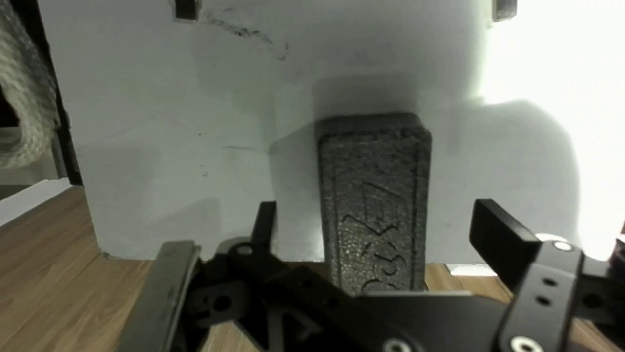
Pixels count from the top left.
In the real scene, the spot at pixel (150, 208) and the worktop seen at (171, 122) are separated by 5.3 cm, point to point.
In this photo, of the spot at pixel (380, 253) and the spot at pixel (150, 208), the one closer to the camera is the spot at pixel (380, 253).
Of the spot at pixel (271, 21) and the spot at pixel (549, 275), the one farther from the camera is the spot at pixel (271, 21).
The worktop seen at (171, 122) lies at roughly 18.9 cm from the camera.
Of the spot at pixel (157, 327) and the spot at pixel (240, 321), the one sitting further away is the spot at pixel (240, 321).
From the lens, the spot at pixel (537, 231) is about 19.0 cm away.
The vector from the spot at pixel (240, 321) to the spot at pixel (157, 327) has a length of 3.6 cm.
